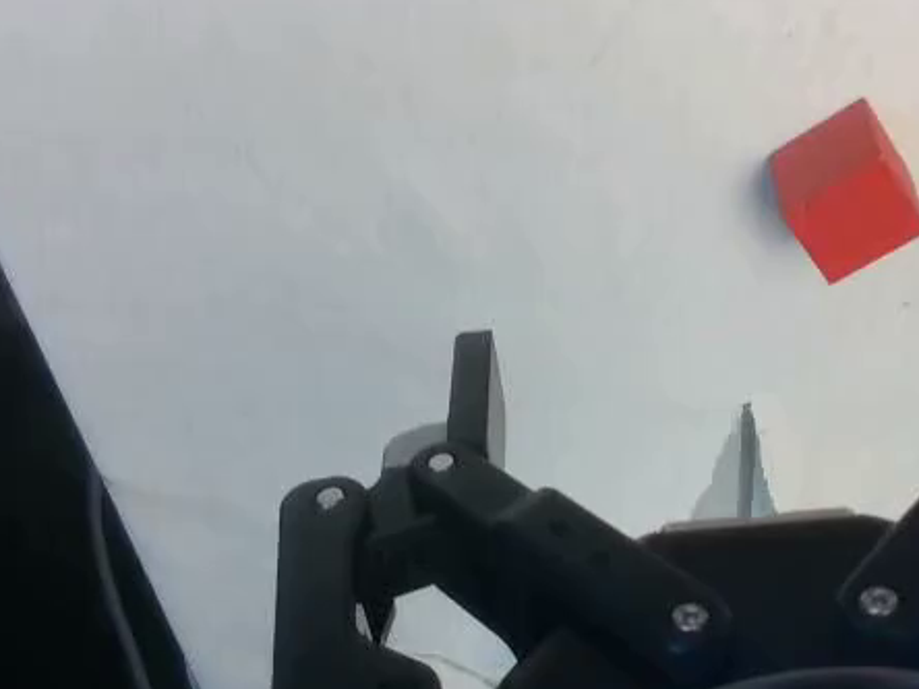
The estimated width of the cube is 5.8 cm.
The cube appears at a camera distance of 54.7 cm.
